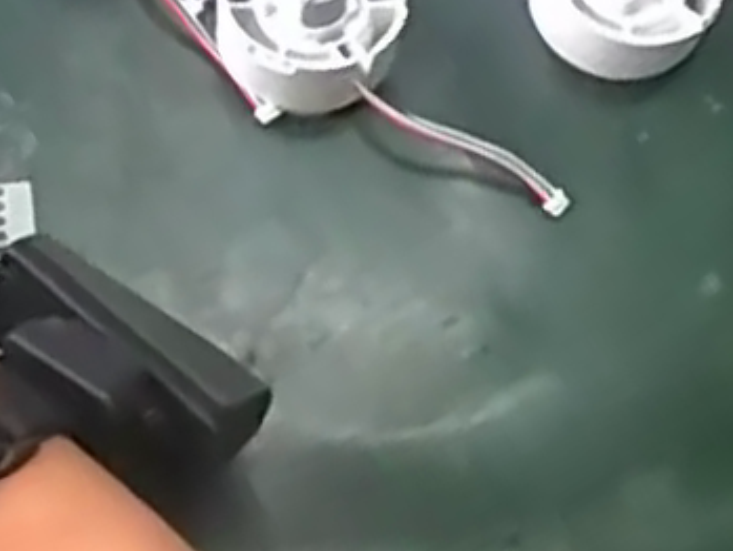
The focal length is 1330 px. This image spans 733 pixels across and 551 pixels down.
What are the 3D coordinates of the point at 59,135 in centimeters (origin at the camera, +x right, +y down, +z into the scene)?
(-9.1, -4.1, 38.6)

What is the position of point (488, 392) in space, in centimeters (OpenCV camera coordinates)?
(3.2, 3.1, 36.2)

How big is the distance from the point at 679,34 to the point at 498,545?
6.20 inches

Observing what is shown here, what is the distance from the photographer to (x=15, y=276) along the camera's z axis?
32.6 centimetres

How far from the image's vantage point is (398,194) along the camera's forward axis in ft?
1.275

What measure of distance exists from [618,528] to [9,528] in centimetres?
16.4

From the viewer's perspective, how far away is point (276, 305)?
1.226 feet

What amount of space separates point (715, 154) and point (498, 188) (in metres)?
0.068

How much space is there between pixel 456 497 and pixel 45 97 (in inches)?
6.56

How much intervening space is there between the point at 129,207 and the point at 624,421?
149mm

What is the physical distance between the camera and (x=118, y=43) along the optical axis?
1.304 ft

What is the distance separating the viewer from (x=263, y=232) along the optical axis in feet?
1.258

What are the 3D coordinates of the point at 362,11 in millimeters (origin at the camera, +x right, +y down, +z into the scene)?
(-1, -77, 387)

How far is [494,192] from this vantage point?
39.0 cm

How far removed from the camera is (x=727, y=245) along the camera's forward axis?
396mm

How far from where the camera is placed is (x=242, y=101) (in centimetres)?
39.3

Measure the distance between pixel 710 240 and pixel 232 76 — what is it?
147 millimetres

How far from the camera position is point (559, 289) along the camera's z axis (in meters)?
0.381
